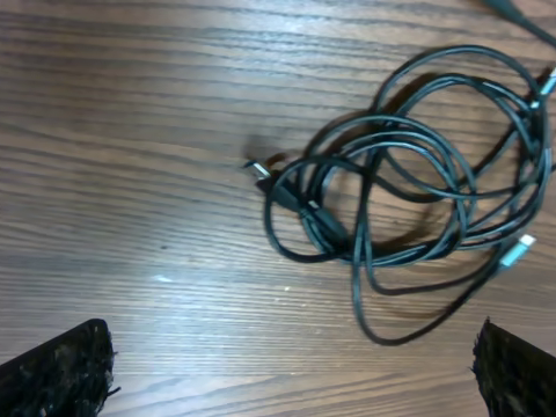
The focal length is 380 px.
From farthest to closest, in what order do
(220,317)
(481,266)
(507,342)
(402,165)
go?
(481,266), (220,317), (402,165), (507,342)

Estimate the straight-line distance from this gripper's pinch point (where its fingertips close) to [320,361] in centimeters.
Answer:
21.4

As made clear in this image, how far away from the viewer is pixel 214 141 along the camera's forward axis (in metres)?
0.205

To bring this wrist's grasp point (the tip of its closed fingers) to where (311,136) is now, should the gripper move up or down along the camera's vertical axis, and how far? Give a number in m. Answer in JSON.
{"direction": "up", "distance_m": 0.075}

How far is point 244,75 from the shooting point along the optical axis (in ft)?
0.637

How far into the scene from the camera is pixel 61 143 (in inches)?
7.52

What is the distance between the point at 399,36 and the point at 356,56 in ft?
0.086

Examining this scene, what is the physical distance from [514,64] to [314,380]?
26.2 cm

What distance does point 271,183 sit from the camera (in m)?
0.217

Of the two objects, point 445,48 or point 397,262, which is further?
point 397,262

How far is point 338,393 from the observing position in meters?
0.308

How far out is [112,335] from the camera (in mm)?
242

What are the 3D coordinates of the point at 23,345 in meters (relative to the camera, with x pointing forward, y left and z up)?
(0.233, 0.152, -0.082)

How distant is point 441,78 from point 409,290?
152mm

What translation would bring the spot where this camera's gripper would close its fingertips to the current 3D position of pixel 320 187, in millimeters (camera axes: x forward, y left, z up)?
(127, -21, 47)

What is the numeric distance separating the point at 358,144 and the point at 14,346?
0.778 ft

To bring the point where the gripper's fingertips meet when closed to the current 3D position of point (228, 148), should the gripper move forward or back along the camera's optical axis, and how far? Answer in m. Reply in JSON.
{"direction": "forward", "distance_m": 0.113}

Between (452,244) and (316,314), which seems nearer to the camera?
(452,244)

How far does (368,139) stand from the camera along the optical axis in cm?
21.4

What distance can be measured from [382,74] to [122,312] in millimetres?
210

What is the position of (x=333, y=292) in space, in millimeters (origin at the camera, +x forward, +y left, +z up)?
(263, -39, -59)

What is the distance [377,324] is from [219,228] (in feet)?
0.484

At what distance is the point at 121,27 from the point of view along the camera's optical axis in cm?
17.6

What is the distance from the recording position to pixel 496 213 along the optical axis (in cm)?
25.9

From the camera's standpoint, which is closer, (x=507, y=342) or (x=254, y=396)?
(x=507, y=342)

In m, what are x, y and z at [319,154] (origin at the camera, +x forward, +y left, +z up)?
(0.218, -0.024, 0.031)

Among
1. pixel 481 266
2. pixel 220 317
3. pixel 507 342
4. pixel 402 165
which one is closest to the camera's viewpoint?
pixel 507 342
